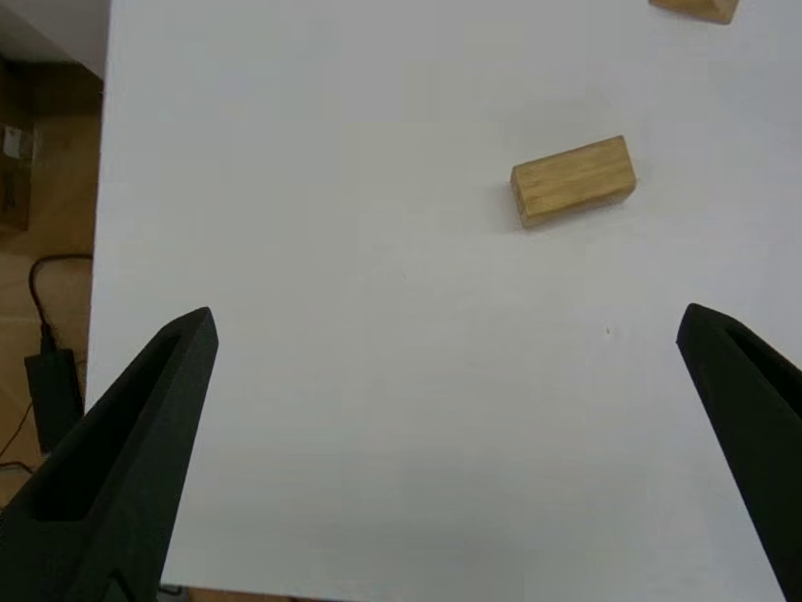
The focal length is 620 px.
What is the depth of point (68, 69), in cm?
121.2
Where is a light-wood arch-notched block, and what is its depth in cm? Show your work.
Location: (573, 179)
Endpoints: (514, 199), (632, 164)
Span in the image = √((632 − 514)² + (199 − 164)²) = 123 px
Real span ≈ 6.4 cm
Distance = focal length × real span ÷ span in the image = 620 × 6.4 ÷ 123 = 32.3 cm
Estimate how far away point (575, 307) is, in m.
0.355
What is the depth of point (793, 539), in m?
0.090
